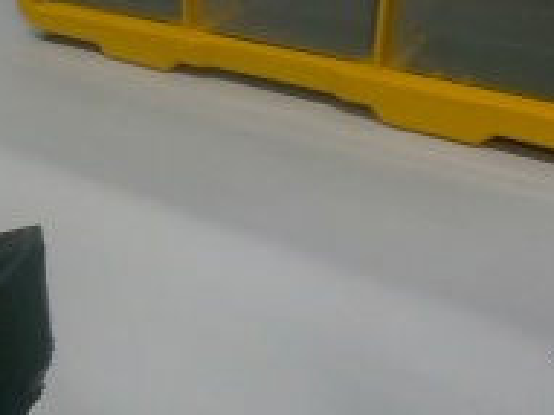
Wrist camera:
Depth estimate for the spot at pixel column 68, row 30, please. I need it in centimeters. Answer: 41.6 cm
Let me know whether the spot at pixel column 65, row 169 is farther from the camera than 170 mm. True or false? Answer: True
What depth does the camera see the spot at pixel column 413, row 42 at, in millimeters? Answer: 320 mm
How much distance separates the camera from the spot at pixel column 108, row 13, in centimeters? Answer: 40.8 cm
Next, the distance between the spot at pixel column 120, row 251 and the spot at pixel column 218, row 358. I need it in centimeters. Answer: 7.0 cm
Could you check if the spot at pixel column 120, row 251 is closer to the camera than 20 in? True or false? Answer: True
